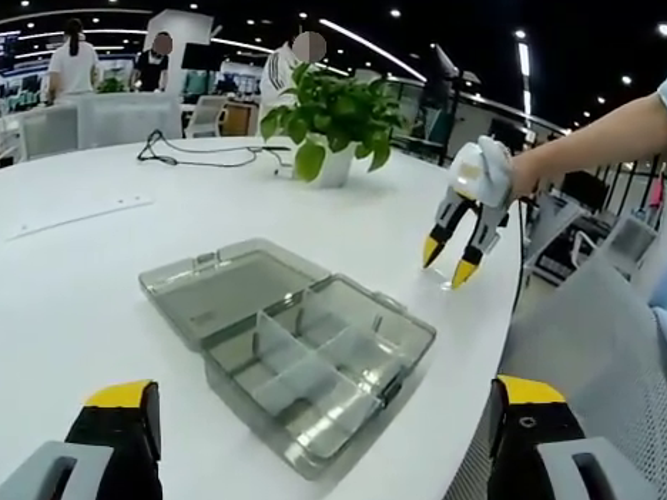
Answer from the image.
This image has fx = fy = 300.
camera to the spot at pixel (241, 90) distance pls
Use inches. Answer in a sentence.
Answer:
The distance between the lens and the spot at pixel (241, 90) is 168.9 inches.
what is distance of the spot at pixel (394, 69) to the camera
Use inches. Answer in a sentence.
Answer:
The distance between the lens and the spot at pixel (394, 69) is 186.4 inches.
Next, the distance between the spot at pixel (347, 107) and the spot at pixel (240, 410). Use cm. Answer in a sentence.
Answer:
The distance separating the spot at pixel (347, 107) and the spot at pixel (240, 410) is roughly 61.4 centimeters.
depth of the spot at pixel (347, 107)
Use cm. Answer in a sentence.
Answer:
The distance between the lens and the spot at pixel (347, 107) is 61.3 centimeters.
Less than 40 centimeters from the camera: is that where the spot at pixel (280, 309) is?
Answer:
yes
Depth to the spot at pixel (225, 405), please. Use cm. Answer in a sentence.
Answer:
Relative to the camera, the spot at pixel (225, 405) sits at a depth of 18.8 centimeters.
